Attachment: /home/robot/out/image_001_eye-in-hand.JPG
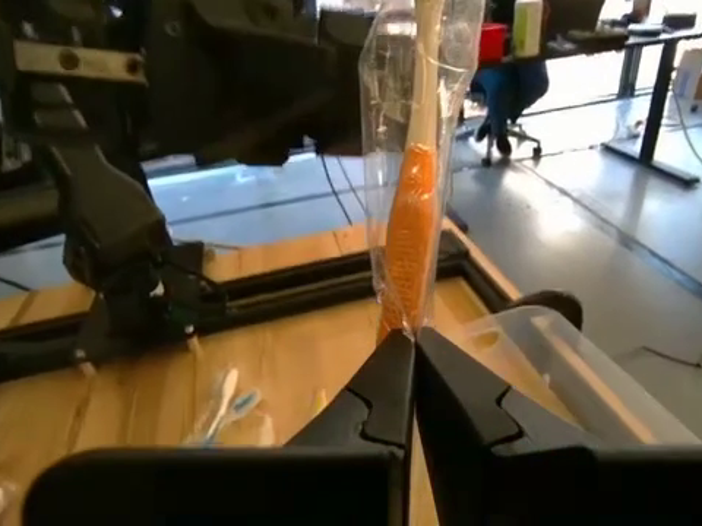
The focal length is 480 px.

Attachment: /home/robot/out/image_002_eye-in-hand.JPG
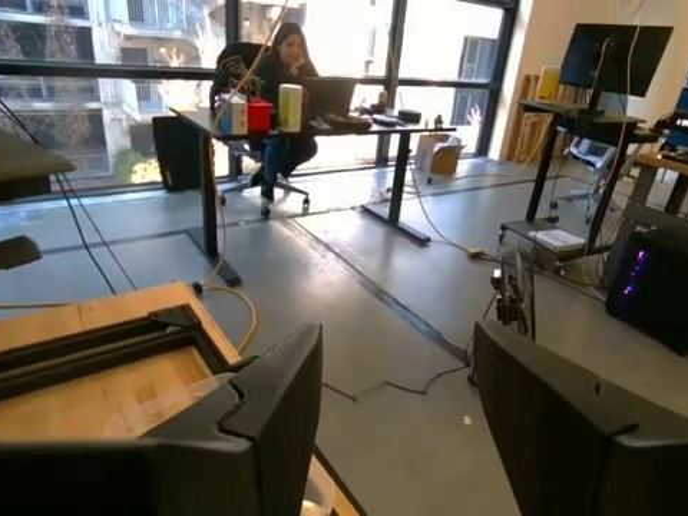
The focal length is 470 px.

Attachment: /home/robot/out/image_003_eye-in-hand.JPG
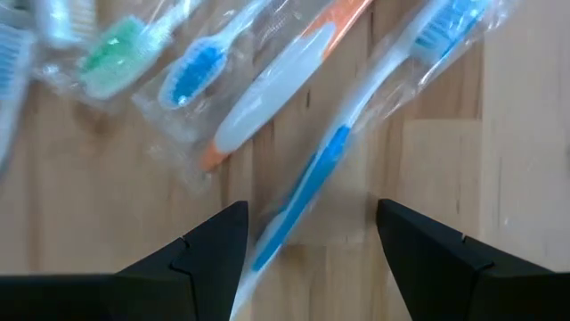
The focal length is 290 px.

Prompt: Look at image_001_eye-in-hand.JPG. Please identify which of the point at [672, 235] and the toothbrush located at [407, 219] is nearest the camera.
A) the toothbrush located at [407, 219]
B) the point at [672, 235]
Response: A

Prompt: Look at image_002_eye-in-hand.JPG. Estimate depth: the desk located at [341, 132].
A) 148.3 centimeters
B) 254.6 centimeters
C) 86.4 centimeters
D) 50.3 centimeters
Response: B

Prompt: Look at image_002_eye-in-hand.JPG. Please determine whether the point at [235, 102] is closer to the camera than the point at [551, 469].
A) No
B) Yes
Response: A

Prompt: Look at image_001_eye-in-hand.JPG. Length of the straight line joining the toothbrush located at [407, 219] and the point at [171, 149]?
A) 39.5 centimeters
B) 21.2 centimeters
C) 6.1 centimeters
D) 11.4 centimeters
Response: D

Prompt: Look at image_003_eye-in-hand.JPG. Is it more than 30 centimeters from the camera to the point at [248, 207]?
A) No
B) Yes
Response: A

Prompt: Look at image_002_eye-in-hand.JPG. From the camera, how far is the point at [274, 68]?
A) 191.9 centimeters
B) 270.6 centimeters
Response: B

